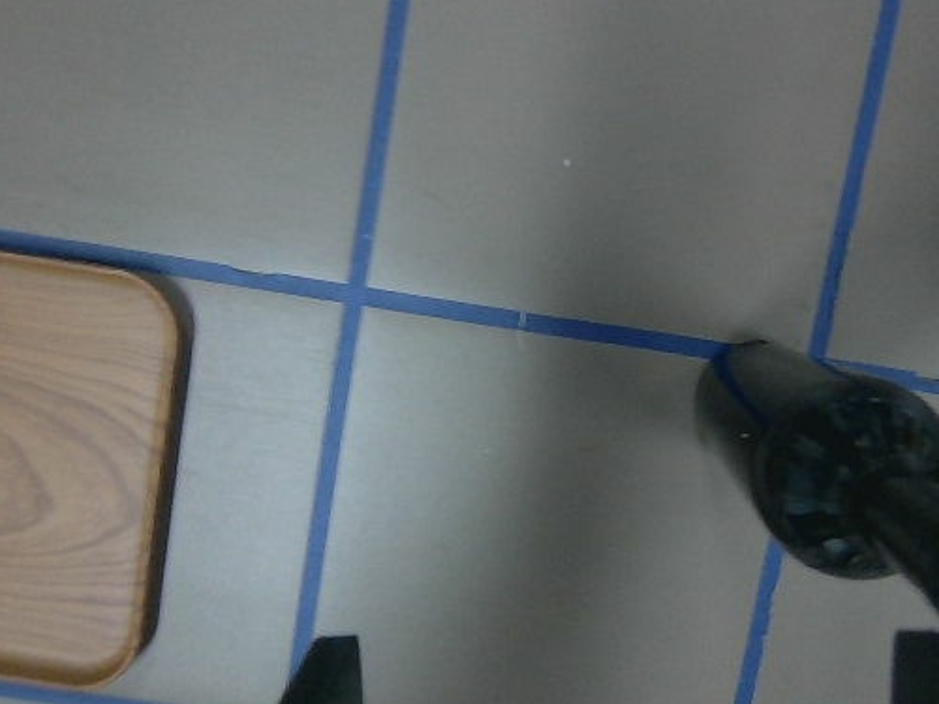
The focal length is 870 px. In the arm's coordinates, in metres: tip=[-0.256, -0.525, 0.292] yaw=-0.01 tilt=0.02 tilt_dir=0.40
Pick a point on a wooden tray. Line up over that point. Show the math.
Wooden tray: pixel (66, 353)
Spot straight below the gripper: (567, 397)
Gap right in the picture ≈ -0.257 m
Gap up in the picture ≈ 0.027 m
Picture right, in the arm's axes = (cos(yaw), sin(yaw)) = (cos(-0.01), sin(-0.01)) = (1.000, -0.010)
Picture up, in the arm's axes = (-sin(yaw), cos(yaw)) = (0.010, 1.000)
Move = gap right × picture right + gap up × picture up = -0.257 × (1.000, -0.010) + 0.027 × (0.010, 1.000) = (-0.257, 0.030) m
Target = tip + move = (-0.256, -0.525) + (-0.257, 0.030) = (-0.513, -0.495) m
Distance to move = √((-0.257)² + 0.030²) = 0.259 m
Lined up to begin with (within 0.02 m)? 0.259 ≥ 0.02, so no
